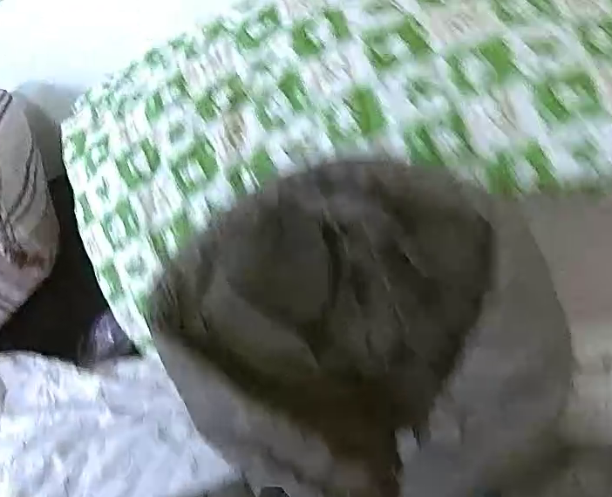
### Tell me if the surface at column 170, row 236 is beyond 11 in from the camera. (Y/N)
Y

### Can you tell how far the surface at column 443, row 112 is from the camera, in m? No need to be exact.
0.34 m

